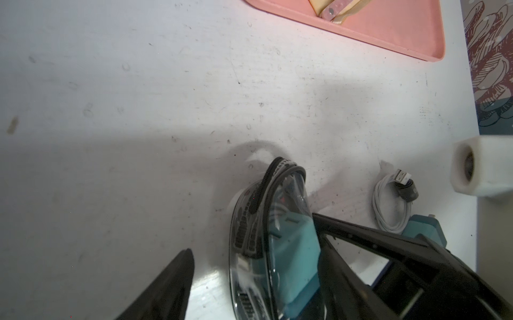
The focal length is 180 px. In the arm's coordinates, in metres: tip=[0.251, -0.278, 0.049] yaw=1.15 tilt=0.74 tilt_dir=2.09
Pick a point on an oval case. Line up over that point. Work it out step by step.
Oval case: at (265, 235)
Going straight down, the gripper lands at: (250, 253)
Error right in the picture ≈ 0.008 m
Error up in the picture ≈ 0.009 m
Picture right, in the arm's axes = (cos(yaw), sin(yaw)) = (cos(1.15), sin(1.15)) = (0.408, 0.913)
Picture up, in the arm's axes = (-sin(yaw), cos(yaw)) = (-0.913, 0.408)
Move = error right · picture right + error up · picture up = 0.008 · (0.408, 0.913) + 0.009 · (-0.913, 0.408) = (-0.005, 0.011) m
Target = tip + move = (0.251, -0.278) + (-0.005, 0.011) = (0.246, -0.267) m
Length of the move = √((-0.005)² + 0.011²) = 0.012 m
Lined up to begin with (within 0.02 m)? 0.012 < 0.02, so yes
